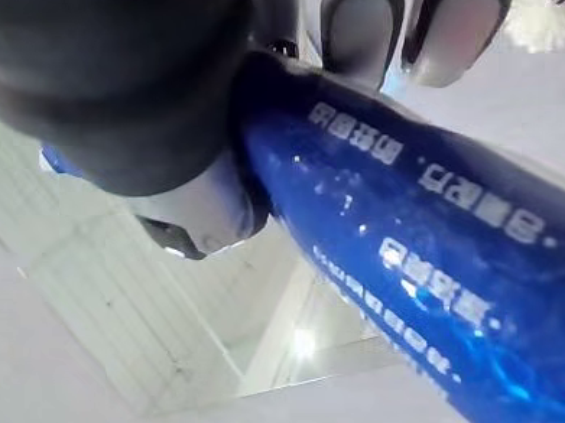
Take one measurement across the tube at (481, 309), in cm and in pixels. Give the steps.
Physical size ≈ 3.7 cm
Edge pixels: (441, 389), (547, 180)
Apparent size = √((547 - 441)² + (389 - 180)²) = 234 px
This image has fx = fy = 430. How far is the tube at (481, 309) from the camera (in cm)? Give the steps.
Depth = focal length · physical size / apparent size = 430 · 3.7 / 234 = 6.8 cm
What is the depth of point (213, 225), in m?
0.085
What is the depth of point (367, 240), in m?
0.072
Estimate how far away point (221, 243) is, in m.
0.090
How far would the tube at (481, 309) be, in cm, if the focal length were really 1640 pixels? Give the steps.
Depth = focal length · physical size / apparent size = 1640 · 3.7 / 234 = 25.9 cm
